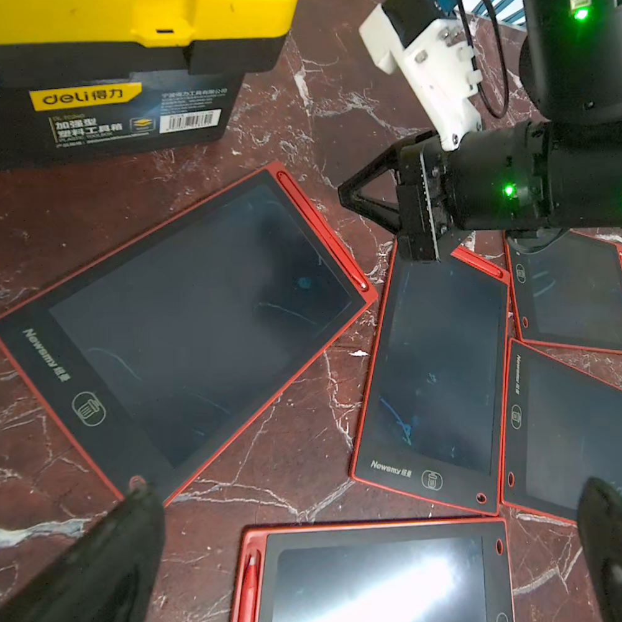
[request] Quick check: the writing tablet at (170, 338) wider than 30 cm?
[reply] No
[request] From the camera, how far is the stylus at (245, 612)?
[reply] Roughly 25.3 cm from the viewpoint.
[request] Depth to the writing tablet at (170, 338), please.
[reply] Somewhere near 28.1 cm.
